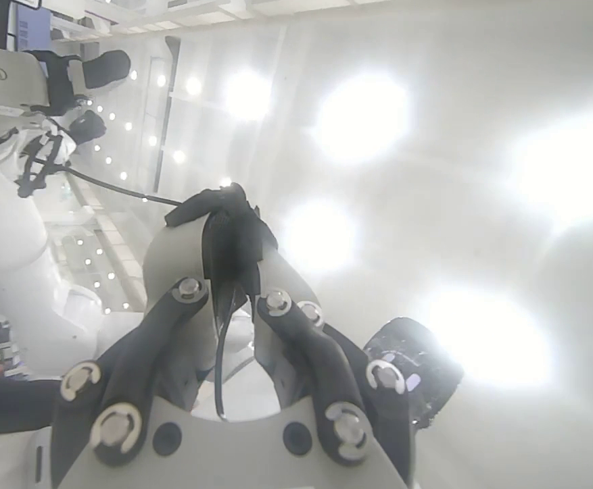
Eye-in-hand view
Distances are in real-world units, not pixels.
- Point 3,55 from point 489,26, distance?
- Roughly 388 centimetres.
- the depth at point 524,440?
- That's 316 centimetres.
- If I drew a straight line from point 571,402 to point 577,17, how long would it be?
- approx 302 centimetres
